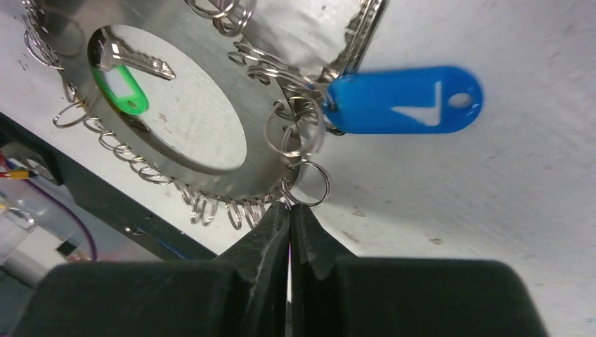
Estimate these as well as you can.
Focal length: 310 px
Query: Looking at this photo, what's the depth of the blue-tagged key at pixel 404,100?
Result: 9.5cm
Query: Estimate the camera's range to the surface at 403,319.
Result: 3.0cm
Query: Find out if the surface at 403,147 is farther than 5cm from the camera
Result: yes
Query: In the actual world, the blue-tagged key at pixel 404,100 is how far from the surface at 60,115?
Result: 24.7cm
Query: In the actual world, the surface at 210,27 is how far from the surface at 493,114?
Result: 9.7cm
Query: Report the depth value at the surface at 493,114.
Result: 8.9cm
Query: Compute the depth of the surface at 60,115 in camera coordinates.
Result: 22.5cm
